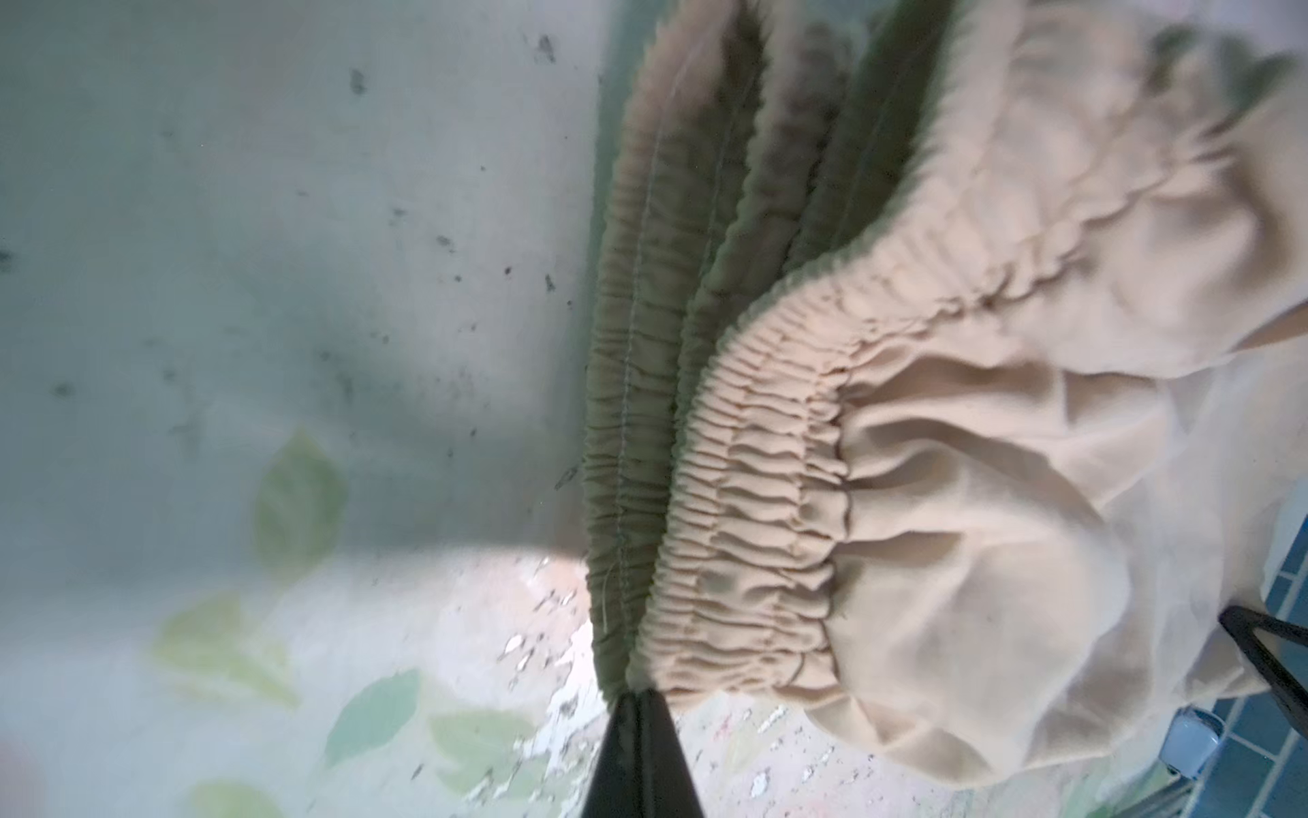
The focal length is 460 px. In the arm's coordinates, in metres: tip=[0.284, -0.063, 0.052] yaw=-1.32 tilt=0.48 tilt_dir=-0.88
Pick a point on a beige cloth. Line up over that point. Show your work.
Beige cloth: at (992, 452)
Spot straight below the gripper: (570, 596)
Offset right in the picture ≈ 0.085 m
Offset up in the picture ≈ 0.044 m
Picture right, in the arm's axes = (cos(yaw), sin(yaw)) = (cos(-1.32), sin(-1.32)) = (0.248, -0.969)
Picture up, in the arm's axes = (-sin(yaw), cos(yaw)) = (0.969, 0.248)
Move = offset right · picture right + offset up · picture up = 0.085 · (0.248, -0.969) + 0.044 · (0.969, 0.248) = (0.064, -0.071) m
New position = tip + move = (0.284, -0.063) + (0.064, -0.071) = (0.348, -0.134) m
Length of the move = √(0.064² + (-0.071)²) = 0.096 m
Lined up before the move (within 0.02 m)? 0.096 ≥ 0.02, so no
